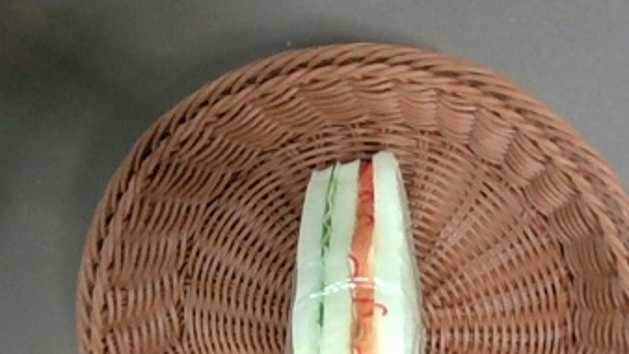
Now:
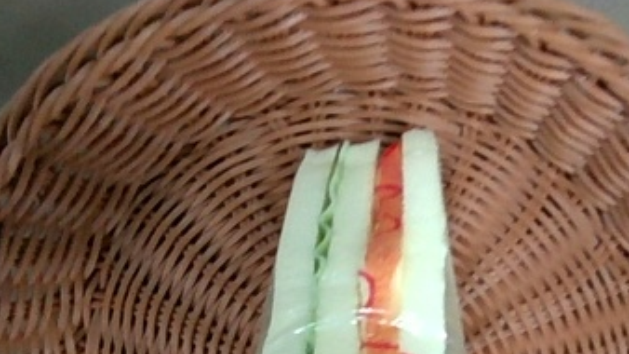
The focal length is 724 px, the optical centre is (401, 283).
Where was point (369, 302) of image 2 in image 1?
[355, 274]
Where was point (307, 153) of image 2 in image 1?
[313, 173]
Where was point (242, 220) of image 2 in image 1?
[276, 221]
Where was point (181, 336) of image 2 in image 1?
[245, 302]
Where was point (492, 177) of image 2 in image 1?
[442, 173]
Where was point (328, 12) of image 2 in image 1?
[312, 86]
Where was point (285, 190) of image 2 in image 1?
[301, 199]
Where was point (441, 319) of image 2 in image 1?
[400, 281]
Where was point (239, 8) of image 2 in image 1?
[255, 92]
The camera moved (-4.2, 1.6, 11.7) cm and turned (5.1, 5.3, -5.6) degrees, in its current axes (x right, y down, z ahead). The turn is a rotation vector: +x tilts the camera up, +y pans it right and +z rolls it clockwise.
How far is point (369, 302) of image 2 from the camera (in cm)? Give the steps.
Same point in image 1: (355, 274)
Lens distortion: small
With the camera's turn undone = (355, 274) rotated by (-5.1, -5.3, 5.6) degrees = (285, 331)
Shift in x = 285 - 369 = -84 px
Pixels from centre = 285 - 401 = -116 px
Depth = (focal length * move right - pixels from centre * move ahead) / shift = (724 * (-4.2) - (-116) * 11.7) / (-84) = (-3040.8 - (-1357.2)) / (-84) = -1683.6 / (-84) = 20.0 cm
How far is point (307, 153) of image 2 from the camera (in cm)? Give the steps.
Same point in image 1: (313, 173)
Lens distortion: small
With the camera's turn undone = (313, 173) rotated by (-5.1, -5.3, 5.6) degrees = (254, 226)
Shift in y = 226 - 153 = 73 px
Pixels from centre = 226 - 283 = -57 px
Depth = (focal length * move down - pixels from centre * move ahead) / shift = (724 * 1.6 - (-57) * 11.7) / 73 = (1158.4 - (-666.9)) / 73 = 1825.3 / 73 = 25.0 cm
